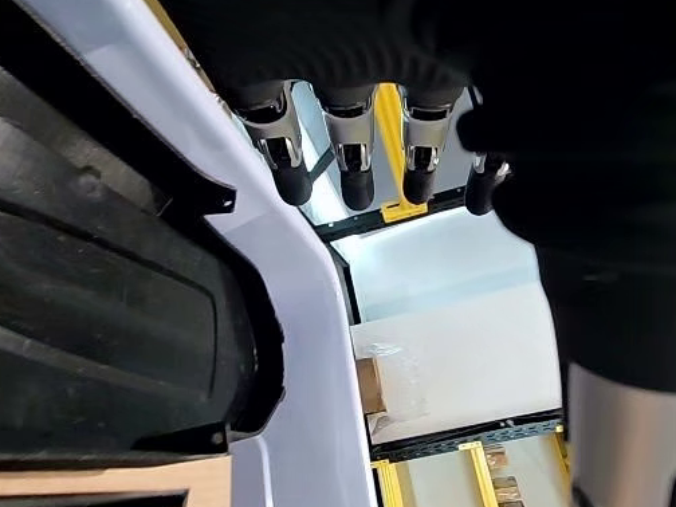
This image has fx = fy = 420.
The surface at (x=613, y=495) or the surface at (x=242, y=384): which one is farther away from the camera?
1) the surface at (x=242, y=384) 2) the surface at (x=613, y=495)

1

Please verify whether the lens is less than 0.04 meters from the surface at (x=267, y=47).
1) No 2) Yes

1

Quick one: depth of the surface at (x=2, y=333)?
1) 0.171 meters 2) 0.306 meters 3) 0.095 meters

1

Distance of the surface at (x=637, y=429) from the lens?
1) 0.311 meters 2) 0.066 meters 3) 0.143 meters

2

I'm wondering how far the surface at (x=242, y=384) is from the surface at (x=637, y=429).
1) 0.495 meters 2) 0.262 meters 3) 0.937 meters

2

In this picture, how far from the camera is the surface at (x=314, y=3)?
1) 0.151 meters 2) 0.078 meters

2

